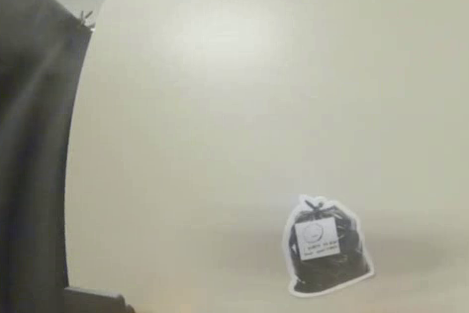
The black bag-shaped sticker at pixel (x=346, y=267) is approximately 1.4 inches in width.
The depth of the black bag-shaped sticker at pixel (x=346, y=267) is 5.7 inches.
